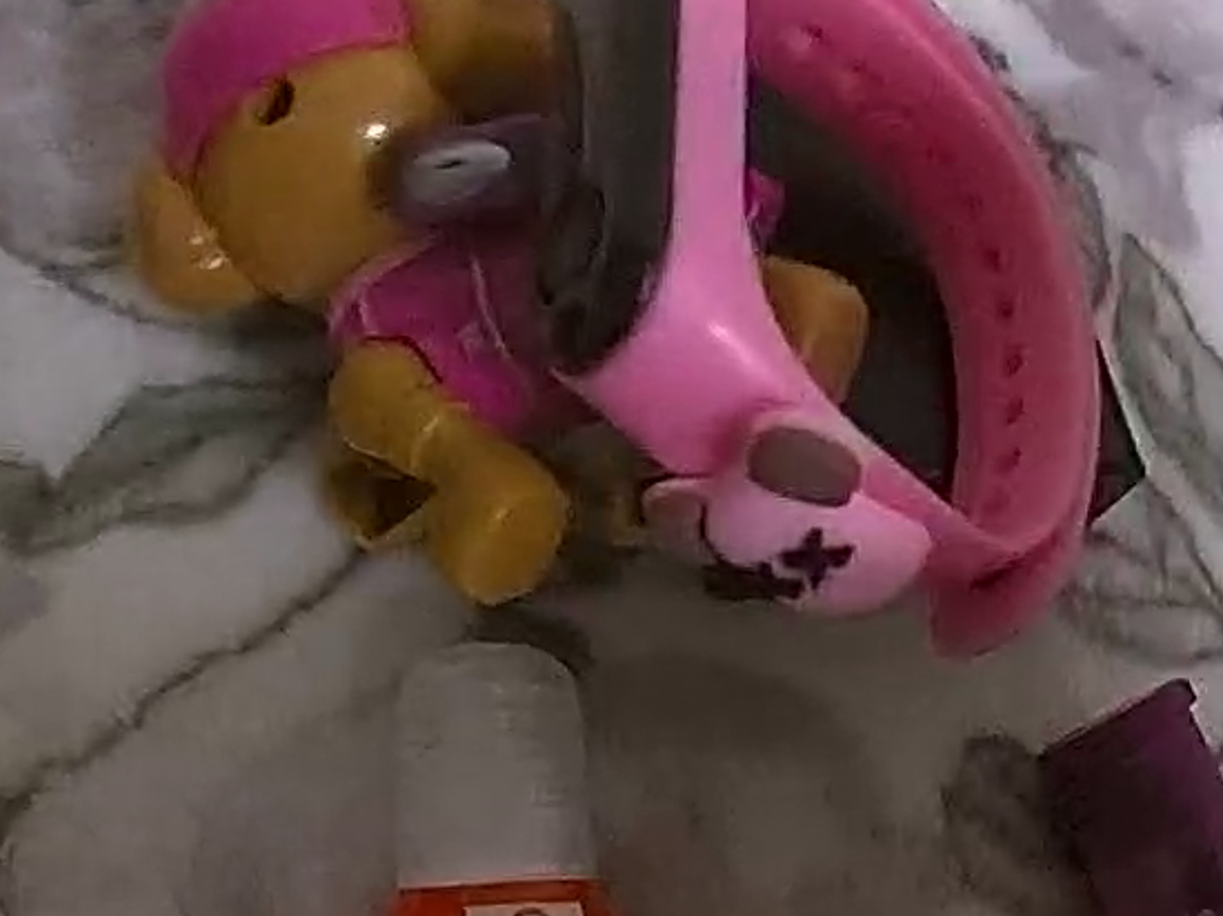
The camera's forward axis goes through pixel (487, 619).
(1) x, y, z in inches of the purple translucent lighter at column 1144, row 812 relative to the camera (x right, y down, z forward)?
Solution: [2.7, 0.6, 5.3]
